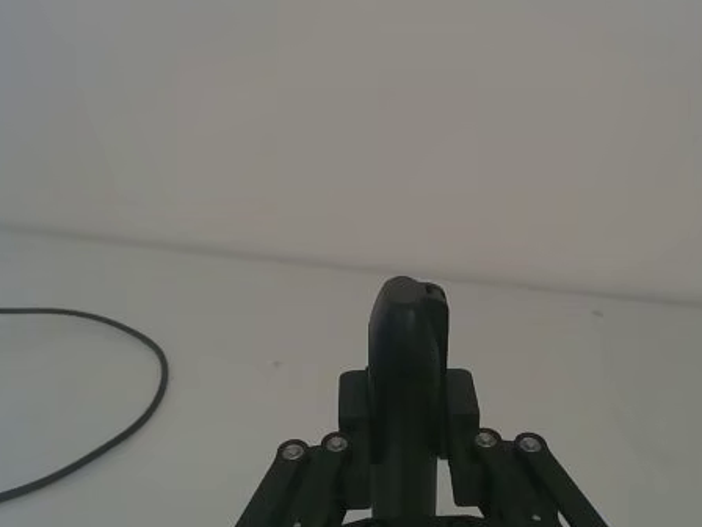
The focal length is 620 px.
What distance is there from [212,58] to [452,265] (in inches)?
12.07

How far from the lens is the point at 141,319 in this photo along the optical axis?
0.506 meters

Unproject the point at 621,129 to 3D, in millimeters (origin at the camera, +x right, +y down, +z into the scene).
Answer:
(243, -121, 541)

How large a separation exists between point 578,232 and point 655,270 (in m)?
0.089

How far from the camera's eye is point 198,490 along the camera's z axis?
1.127 feet

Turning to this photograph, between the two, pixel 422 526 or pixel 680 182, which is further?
pixel 680 182

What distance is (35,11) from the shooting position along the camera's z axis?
1.905ft

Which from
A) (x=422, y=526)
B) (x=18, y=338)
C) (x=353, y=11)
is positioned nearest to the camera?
(x=422, y=526)

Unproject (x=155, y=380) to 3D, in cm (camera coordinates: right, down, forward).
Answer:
(-13.5, 8.1, 43.4)

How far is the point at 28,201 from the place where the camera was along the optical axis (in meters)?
0.681

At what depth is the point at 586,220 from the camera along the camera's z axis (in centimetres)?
58.7

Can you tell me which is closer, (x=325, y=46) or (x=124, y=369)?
(x=124, y=369)

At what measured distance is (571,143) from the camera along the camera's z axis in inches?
21.85

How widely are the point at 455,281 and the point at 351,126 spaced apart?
193 millimetres

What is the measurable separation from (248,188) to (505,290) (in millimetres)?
275

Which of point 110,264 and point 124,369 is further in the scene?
point 110,264

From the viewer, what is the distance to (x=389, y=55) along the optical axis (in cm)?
54.5

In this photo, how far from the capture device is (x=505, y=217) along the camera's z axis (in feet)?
1.964

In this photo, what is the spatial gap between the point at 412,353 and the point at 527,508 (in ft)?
0.144

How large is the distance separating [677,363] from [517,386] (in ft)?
0.471

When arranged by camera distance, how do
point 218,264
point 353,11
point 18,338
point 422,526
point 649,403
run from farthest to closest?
point 218,264
point 353,11
point 18,338
point 649,403
point 422,526

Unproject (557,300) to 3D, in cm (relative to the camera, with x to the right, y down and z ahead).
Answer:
(19.0, 3.4, 56.0)

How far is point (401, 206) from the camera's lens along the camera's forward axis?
0.611 metres
